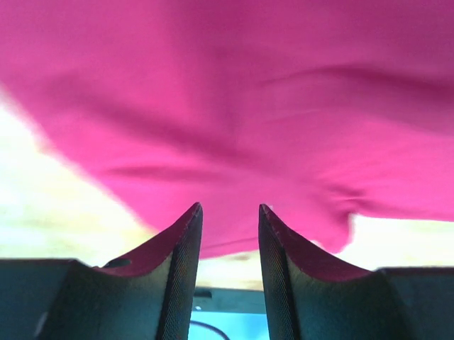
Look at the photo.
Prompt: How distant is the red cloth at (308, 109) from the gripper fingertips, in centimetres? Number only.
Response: 6.9

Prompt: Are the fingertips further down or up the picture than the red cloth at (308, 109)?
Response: down

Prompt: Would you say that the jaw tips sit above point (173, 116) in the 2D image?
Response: no

